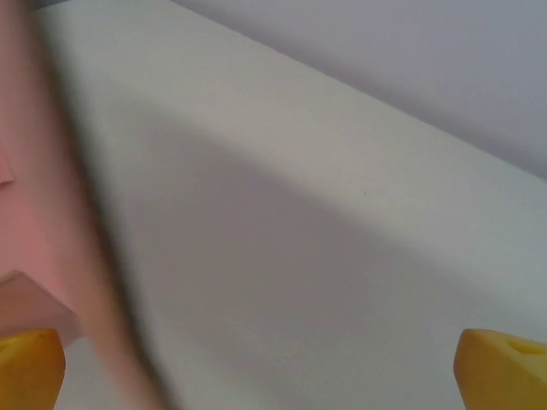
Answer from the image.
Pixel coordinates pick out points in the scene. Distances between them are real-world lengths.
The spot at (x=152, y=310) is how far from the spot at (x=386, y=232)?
Around 22.9cm.
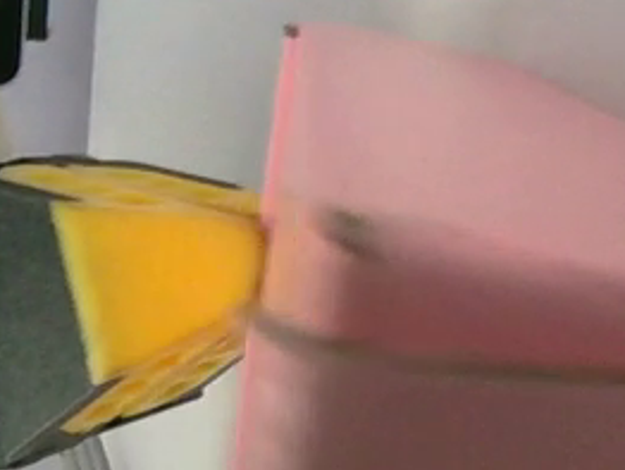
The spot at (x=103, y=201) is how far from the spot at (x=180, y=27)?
Around 25.7cm.
